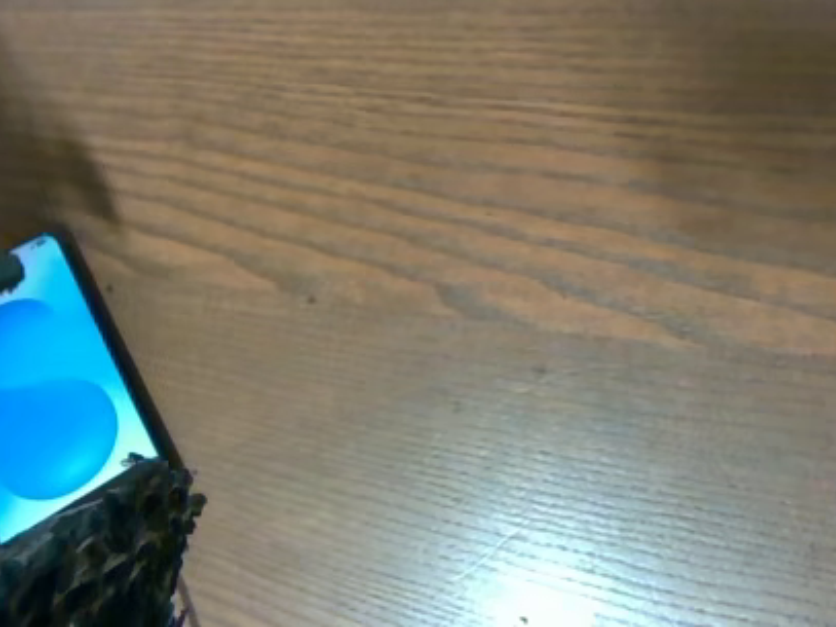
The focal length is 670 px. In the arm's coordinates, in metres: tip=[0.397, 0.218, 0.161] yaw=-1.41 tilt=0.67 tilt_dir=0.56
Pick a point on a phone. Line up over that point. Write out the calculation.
Phone: pixel (33, 371)
Spot straight below the gripper: (627, 423)
Gap right in the image ≈ -0.273 m
Gap up in the image ≈ 0.018 m
Image right, in the arm's axes = (cos(yaw), sin(yaw)) = (cos(-1.41), sin(-1.41)) = (0.160, -0.987)
Image up, in the arm's axes = (-sin(yaw), cos(yaw)) = (0.987, 0.160)
Move = gap right × image right + gap up × image up = -0.273 × (0.160, -0.987) + 0.018 × (0.987, 0.160) = (-0.026, 0.272) m
Goal = tip + move = (0.397, 0.218) + (-0.026, 0.272) = (0.371, 0.490) m
Length of the move = √((-0.026)² + 0.272²) = 0.273 m
Lined up already (within 0.02 m)? 0.273 ≥ 0.02, so no
